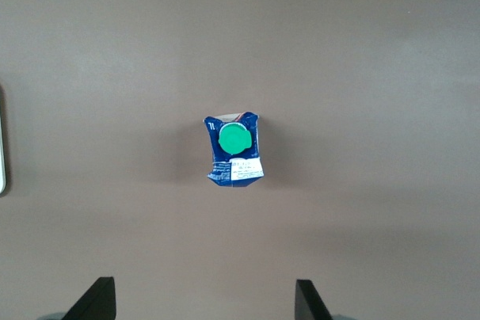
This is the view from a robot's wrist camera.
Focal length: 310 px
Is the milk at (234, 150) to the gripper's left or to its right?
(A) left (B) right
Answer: B
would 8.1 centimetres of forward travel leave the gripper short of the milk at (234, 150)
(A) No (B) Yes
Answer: B
